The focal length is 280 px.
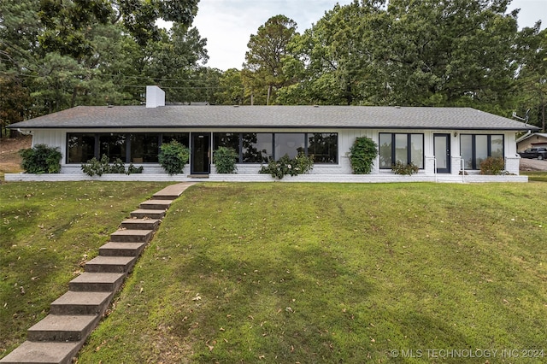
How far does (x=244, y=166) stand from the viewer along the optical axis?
46.9 feet

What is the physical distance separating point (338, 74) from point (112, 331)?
78.2 ft

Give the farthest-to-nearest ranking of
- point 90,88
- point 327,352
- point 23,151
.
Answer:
1. point 90,88
2. point 23,151
3. point 327,352

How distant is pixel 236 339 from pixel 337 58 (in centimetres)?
2491

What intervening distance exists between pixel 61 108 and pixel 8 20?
8574 millimetres

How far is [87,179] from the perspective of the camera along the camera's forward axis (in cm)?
1373

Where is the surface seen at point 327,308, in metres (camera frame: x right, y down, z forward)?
(0.90, 2.09, 4.72)

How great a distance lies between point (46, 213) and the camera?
811 centimetres

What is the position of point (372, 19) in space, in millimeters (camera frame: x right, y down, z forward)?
(7387, -12183, 21266)

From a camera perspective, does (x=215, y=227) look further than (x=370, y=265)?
Yes

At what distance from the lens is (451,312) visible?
15.4ft

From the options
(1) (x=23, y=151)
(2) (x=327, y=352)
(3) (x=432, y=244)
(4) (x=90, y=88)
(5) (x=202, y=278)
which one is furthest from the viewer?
(4) (x=90, y=88)

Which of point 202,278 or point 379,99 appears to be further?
point 379,99

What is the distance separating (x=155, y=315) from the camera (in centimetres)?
446

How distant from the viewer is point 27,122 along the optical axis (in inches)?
549

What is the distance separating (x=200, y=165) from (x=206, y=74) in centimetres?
2590

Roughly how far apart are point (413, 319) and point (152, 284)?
4.50 metres

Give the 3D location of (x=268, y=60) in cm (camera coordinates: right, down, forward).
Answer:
(-54, -1398, 3262)

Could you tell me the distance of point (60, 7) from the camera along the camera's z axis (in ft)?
27.8

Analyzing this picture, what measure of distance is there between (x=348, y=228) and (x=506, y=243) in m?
3.72

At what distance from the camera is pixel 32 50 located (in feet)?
77.3

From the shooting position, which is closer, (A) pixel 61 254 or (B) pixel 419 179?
(A) pixel 61 254

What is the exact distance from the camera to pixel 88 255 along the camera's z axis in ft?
20.0
